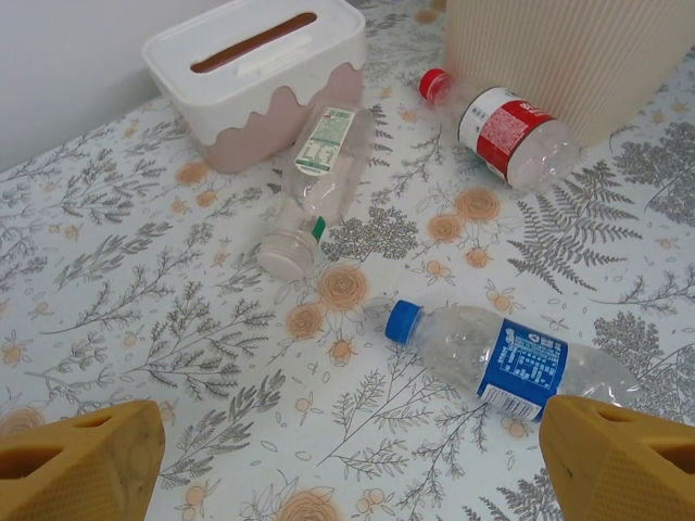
Q: Camera distance of the patterned table near (131, 250)? Answer in a sentence.
A: Looking through the camera, the patterned table near (131, 250) is about 38.3 cm away.
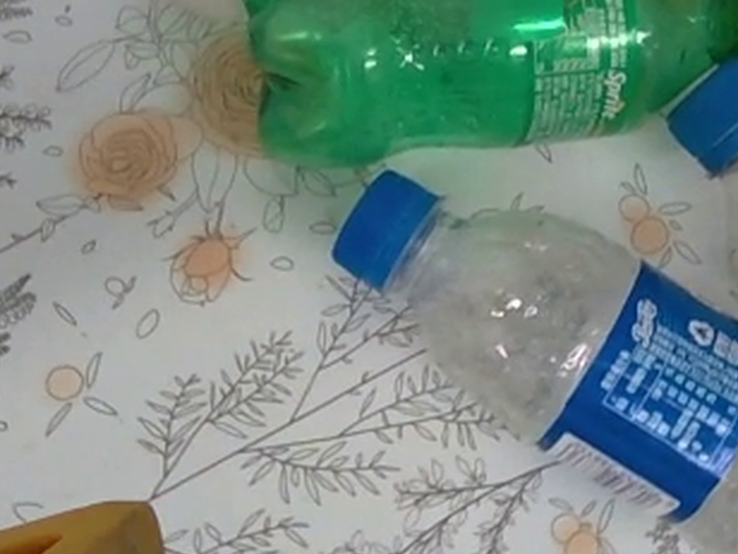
Q: Camera distance of the green bottle near (480, 46)? Answer in a sentence.
A: Looking through the camera, the green bottle near (480, 46) is about 23.6 cm away.
